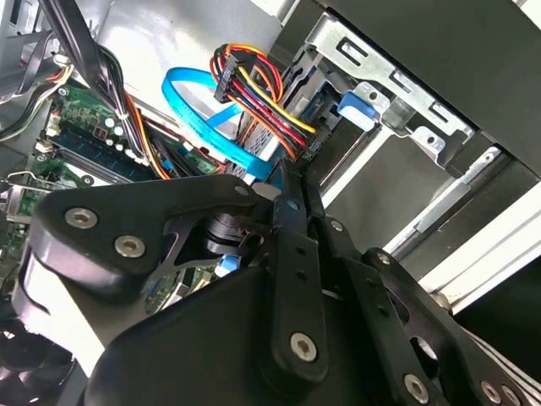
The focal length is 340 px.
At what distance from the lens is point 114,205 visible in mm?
79

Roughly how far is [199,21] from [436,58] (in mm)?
209

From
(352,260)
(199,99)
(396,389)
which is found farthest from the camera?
(199,99)

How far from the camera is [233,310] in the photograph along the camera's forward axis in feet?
0.24

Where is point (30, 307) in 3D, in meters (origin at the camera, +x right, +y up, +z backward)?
(-0.053, -0.024, -0.074)

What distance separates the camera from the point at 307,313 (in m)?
0.07

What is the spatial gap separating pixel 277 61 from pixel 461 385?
0.376ft

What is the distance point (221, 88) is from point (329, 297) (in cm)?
10.5

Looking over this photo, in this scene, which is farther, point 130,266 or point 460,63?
point 460,63

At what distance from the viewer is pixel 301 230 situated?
10.8cm

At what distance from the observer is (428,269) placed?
0.572 ft

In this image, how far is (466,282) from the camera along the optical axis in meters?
0.42

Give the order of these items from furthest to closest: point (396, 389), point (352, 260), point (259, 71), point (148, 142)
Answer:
point (148, 142) → point (259, 71) → point (352, 260) → point (396, 389)

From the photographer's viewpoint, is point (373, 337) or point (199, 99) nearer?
point (373, 337)

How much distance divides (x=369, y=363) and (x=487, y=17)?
0.388 ft

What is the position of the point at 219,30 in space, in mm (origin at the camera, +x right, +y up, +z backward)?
(-40, 139, -271)

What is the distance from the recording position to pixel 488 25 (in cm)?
11.4

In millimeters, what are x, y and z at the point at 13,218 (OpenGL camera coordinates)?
(-242, -16, -315)

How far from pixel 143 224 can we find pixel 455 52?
12.0cm

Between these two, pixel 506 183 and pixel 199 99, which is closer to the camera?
pixel 506 183

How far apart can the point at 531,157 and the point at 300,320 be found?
134mm

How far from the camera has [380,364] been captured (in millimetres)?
68

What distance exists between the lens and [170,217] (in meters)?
0.09
